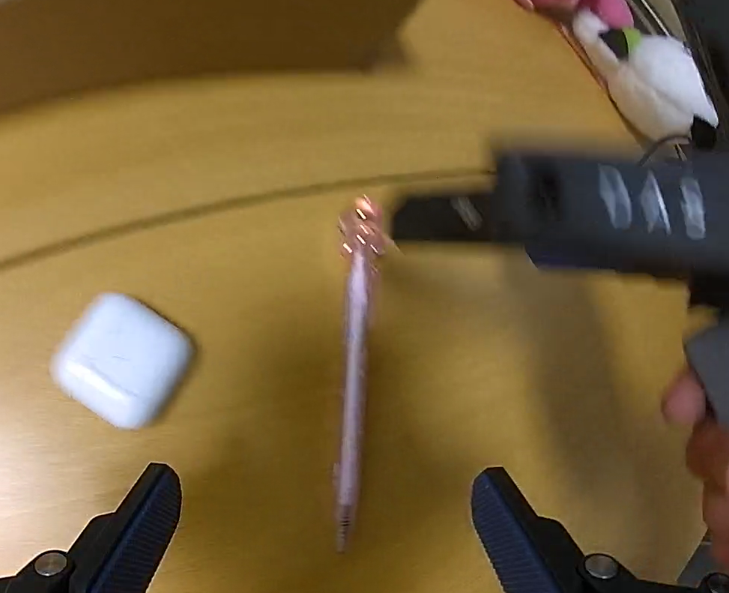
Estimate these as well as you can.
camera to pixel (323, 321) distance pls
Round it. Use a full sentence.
The depth at pixel (323, 321) is 8 inches.

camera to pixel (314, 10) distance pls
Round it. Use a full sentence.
In camera coordinates, pixel (314, 10) has a depth of 7 inches.

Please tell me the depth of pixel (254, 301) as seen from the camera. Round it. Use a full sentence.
Looking through the camera, pixel (254, 301) is about 7 inches away.

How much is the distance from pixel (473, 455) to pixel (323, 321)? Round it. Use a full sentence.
The segment joining pixel (473, 455) and pixel (323, 321) has a length of 4 inches.

